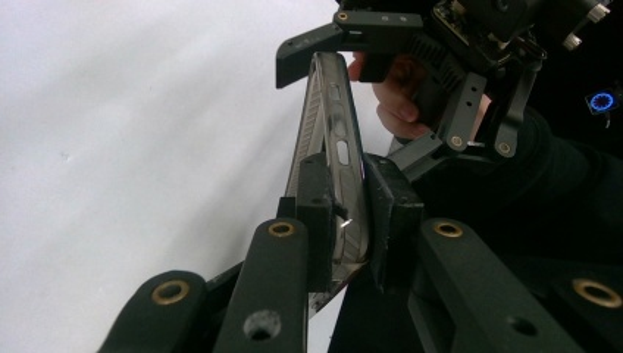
Measured from the camera, is the spot at x=143, y=94 farther than the spot at x=542, y=296? yes
Is the spot at x=125, y=111 nearer the camera than the spot at x=49, y=143, or is it the reverse? Tell me briefly. The spot at x=49, y=143, it seems.
what depth is the spot at x=87, y=103 at
Tell me briefly. Close to 21.7 centimetres.
How far is the spot at x=178, y=196 from me, looking through this camera? Tell me briefly. About 23.5 centimetres from the camera.
Distance of the spot at x=74, y=58 from camera < 40 centimetres? yes
